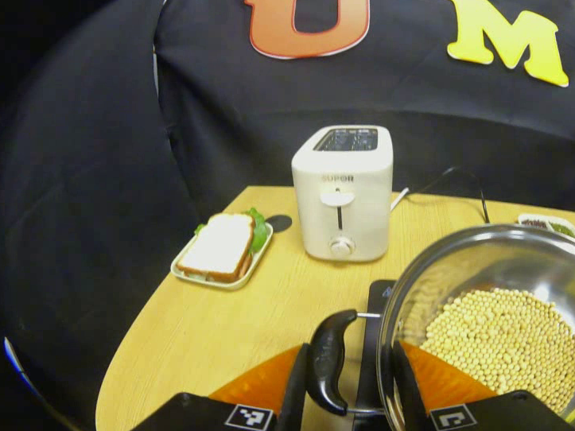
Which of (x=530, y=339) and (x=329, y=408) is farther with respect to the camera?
(x=530, y=339)

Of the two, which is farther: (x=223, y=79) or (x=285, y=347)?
(x=223, y=79)

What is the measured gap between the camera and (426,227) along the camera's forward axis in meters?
0.391

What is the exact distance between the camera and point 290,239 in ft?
1.332

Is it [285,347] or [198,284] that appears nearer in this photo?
[285,347]

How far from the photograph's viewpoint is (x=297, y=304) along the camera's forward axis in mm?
288

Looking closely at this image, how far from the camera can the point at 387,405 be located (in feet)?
0.270

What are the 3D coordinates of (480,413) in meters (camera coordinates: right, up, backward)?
(0.057, -0.075, -0.039)

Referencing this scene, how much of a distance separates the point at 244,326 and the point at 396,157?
0.493 m

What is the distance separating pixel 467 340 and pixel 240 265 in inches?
10.86

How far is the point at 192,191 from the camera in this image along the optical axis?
70.1cm

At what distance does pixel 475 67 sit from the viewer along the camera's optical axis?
0.345 metres

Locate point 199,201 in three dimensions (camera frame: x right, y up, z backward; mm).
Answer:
(-265, 50, -725)

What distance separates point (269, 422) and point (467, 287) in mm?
228

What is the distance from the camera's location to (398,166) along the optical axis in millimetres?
536

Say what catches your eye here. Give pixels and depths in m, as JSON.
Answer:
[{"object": "sandwich plate", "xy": [223, 249], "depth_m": 0.340}, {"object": "steel pot", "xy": [553, 266], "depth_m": 0.148}, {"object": "black induction cooktop", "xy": [376, 298], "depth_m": 0.231}, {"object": "white toaster", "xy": [343, 192], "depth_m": 0.271}]

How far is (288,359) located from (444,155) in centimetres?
56.1

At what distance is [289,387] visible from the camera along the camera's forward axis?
0.299ft
